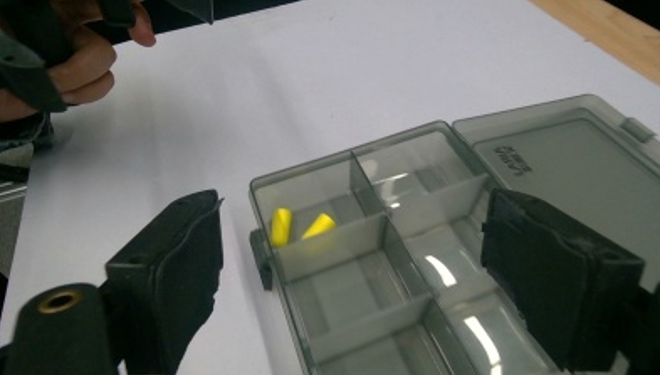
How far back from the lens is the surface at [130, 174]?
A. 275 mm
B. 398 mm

A

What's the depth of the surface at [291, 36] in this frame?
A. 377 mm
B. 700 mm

A

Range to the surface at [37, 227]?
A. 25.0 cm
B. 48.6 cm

A

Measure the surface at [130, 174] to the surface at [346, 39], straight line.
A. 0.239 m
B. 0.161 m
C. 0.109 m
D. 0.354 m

A

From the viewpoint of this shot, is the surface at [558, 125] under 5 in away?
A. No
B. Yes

A

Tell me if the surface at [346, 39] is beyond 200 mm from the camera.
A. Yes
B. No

A

